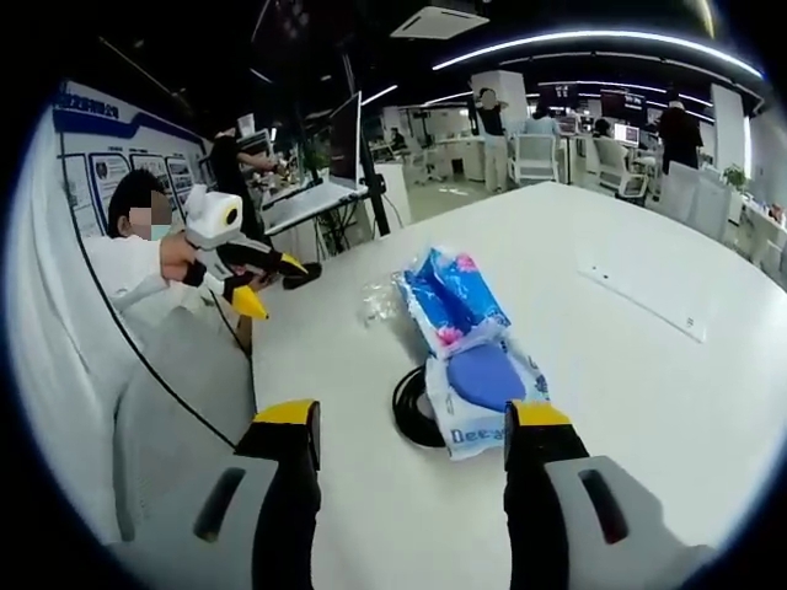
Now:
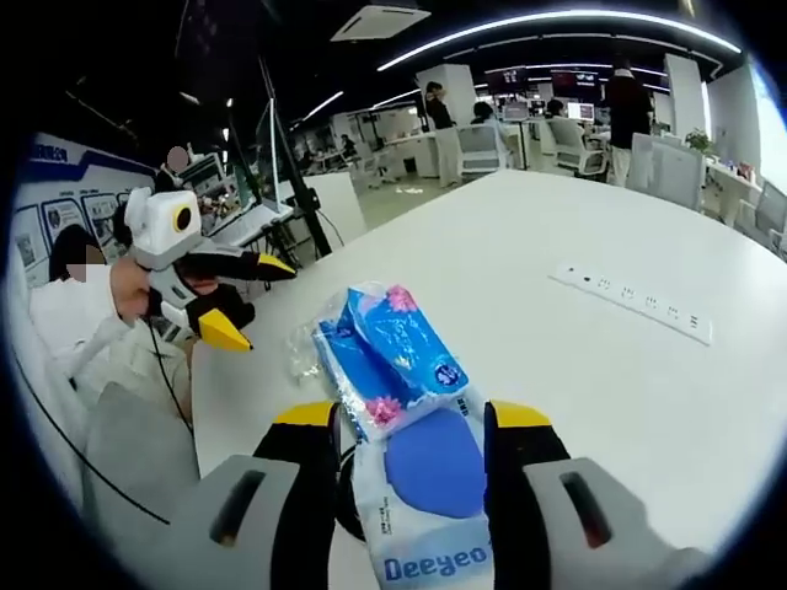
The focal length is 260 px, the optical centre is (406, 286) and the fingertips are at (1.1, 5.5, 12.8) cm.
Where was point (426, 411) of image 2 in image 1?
[479, 341]
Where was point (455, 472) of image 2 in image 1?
[499, 385]
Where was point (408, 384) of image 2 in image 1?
[469, 320]
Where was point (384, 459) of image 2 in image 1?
[446, 370]
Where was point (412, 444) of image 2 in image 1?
[467, 363]
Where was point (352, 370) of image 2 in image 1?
[427, 306]
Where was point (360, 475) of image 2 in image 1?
[431, 376]
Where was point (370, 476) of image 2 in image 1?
[438, 378]
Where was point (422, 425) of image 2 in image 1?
[474, 353]
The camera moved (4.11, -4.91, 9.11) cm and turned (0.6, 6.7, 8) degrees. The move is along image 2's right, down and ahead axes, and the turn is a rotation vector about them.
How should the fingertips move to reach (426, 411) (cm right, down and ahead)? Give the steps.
In image 1: (479, 341)
Lens distortion: too large to triangulate
Depth ≈ 19.8 cm
Right of the camera ≈ 1.6 cm
Down from the camera ≈ 10.3 cm
From the fingertips = (right, down, depth) - fingertips = (1.6, 10.3, 19.8) - (1.1, 5.5, 12.8) = (0.5, 4.8, 7.0) cm
If I closed now, would that point be between the fingertips? no
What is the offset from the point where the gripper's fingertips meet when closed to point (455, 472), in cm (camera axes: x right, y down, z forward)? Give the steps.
In image 1: (499, 385)
Lens distortion: too large to triangulate
Depth ≈ 14.9 cm
Right of the camera ≈ 3.5 cm
Down from the camera ≈ 13.3 cm
From the fingertips = (right, down, depth) - fingertips = (3.5, 13.3, 14.9) - (1.1, 5.5, 12.8) = (2.4, 7.8, 2.1) cm
If I closed now, would that point be between the fingertips? no
